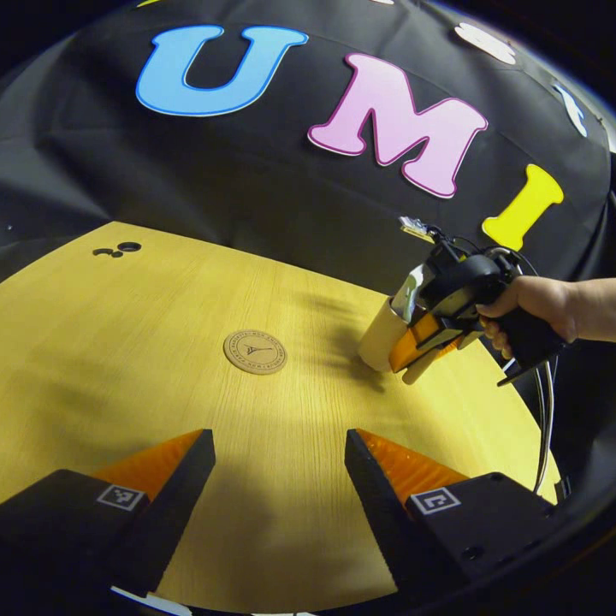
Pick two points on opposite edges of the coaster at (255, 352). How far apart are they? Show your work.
Real span: about 9.0 cm
Edge pixels: (226, 338), (283, 366)
Apparent span = sqrt((283 - 226)^2 + (366 - 338)^2) = 64 px
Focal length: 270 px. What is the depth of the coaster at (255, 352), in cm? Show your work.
Distance = focal length * real span / apparent span = 270 * 9.0 / 64 = 38.0 cm
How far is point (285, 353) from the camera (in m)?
0.384
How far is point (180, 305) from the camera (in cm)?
40.4
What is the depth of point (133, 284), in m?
0.407
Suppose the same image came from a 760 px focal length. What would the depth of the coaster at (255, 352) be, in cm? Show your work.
Distance = focal length * real span / apparent span = 760 * 9.0 / 64 = 106.9 cm
